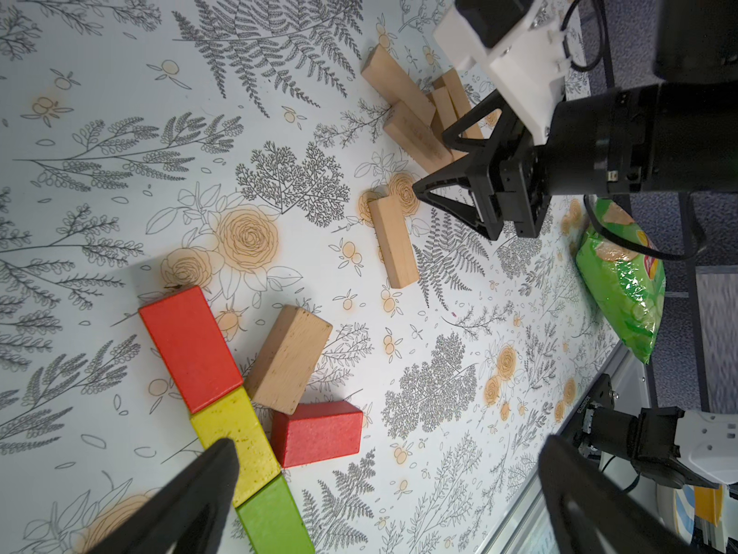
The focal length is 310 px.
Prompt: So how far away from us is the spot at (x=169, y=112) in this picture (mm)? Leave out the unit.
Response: 192

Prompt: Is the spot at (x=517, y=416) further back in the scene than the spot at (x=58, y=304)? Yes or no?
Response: Yes.

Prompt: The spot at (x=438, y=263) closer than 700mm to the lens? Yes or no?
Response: Yes.

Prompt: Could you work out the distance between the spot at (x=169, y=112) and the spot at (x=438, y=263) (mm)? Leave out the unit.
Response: 241

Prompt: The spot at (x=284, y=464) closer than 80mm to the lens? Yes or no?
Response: No.

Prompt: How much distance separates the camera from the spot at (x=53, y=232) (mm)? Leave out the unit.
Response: 165

